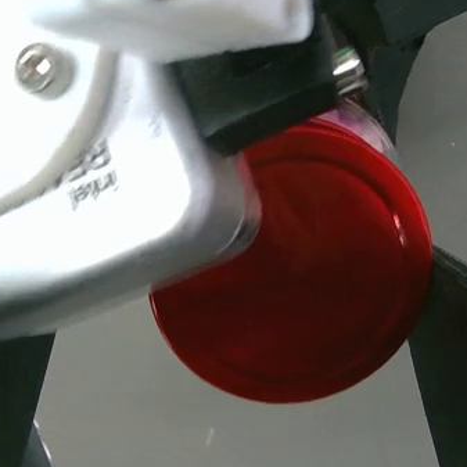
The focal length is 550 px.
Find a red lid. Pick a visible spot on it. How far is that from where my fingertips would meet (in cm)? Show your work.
Where the fingertips would meet: pixel (230, 249), depth ≈ 14.9 cm
Red lid: pixel (288, 323), depth ≈ 11.9 cm
Forward = object depth - fingertip depth = 11.9 - 14.9 = -3.0 cm
Right of the fingertips ≈ 1.4 cm
Down from the fingertips ≈ 1.2 cm
Total distance = √(forward² + right² + down²) = √((-3.0)² + 1.4² + 1.2²) = 3.5 cm
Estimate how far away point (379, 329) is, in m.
0.12
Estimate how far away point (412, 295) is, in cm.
11.7
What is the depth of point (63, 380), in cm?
28.6
